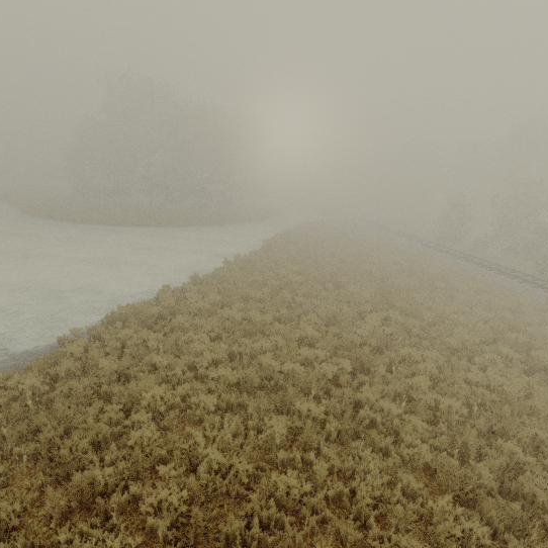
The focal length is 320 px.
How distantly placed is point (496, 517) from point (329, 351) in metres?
5.47

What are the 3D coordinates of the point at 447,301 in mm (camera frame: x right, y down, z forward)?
(8517, 1365, 16080)

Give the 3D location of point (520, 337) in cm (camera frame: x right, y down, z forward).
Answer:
(892, 229, 1190)

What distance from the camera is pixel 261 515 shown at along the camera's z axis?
16.0 ft

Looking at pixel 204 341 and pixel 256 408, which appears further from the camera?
pixel 204 341

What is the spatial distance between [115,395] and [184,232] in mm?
25695

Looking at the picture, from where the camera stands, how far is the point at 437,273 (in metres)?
21.1

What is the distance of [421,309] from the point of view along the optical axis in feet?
47.1

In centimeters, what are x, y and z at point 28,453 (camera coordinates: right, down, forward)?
(-397, 290, 517)

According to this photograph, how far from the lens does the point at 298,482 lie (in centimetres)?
548

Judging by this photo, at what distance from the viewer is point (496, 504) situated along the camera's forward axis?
5292 millimetres

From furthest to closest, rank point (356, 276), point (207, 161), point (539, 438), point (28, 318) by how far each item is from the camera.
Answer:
point (207, 161)
point (356, 276)
point (28, 318)
point (539, 438)

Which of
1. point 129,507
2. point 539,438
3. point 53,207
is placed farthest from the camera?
point 53,207

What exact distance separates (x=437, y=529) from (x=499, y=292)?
1662cm

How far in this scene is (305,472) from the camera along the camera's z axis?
6.04m

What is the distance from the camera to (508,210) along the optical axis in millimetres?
31597

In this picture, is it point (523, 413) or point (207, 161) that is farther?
point (207, 161)

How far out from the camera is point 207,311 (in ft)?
38.9

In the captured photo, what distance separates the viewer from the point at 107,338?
9.44m

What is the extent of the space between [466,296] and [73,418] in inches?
671

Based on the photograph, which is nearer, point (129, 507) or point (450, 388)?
point (129, 507)

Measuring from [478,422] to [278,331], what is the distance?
589cm
